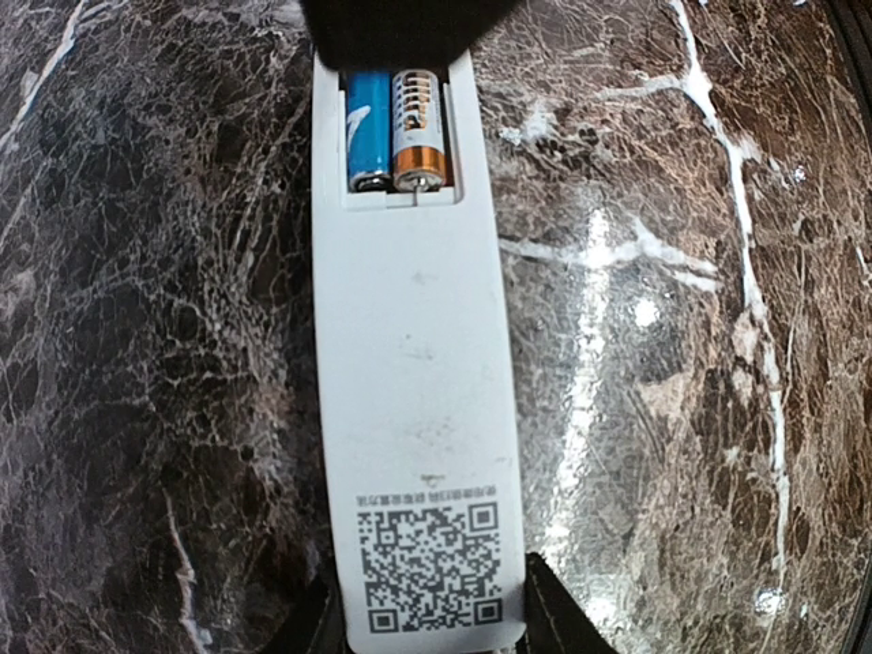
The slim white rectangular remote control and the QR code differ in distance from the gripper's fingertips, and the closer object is the QR code.
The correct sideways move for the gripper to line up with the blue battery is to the left.
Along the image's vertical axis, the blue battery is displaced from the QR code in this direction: up.
